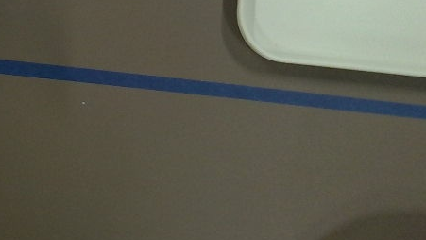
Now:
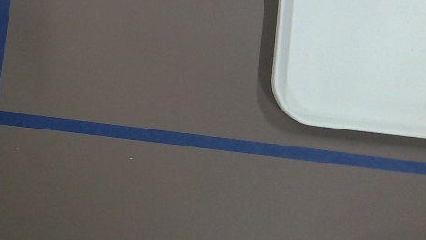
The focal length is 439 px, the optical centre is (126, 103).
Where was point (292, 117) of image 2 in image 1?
[260, 54]
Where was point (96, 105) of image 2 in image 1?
[43, 45]
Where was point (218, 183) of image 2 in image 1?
[180, 129]
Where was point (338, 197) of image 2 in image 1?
[313, 142]
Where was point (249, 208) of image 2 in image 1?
[215, 155]
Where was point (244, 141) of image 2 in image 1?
[208, 82]
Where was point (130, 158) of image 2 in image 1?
[82, 103]
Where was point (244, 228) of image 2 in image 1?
[209, 177]
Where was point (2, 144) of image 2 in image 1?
out of view
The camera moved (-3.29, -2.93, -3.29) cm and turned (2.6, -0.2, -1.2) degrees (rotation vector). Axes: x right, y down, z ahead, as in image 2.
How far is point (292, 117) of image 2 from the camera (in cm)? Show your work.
Same point in image 1: (260, 54)
Lens distortion: small
Corrected for the turn = (260, 54) rotated by (-2.6, 0.2, 1.2) degrees = (262, 77)
Shift in y = 77 - 117 = -40 px
Pixels from centre = 77 - 103 = -26 px
Depth = (focal length × move down - pixels from centre × move ahead) / shift = (439 × (-2.93) - (-26) × (-3.29)) / (-40) = (-1286.27 - 85.54) / (-40) = -1371.81 / (-40) = 34.3 cm
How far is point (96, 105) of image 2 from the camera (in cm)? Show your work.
Same point in image 1: (43, 45)
Lens distortion: small
Corrected for the turn = (43, 45) rotated by (-2.6, 0.2, 1.2) degrees = (46, 63)
Shift in x = 46 - 96 = -50 px
Pixels from centre = 46 - 126 = -80 px
Depth = (focal length × move right - pixels from centre × move ahead) / shift = (439 × (-3.29) - (-80) × (-3.29)) / (-50) = (-1444.31 - 263.2) / (-50) = -1707.51 / (-50) = 34.2 cm
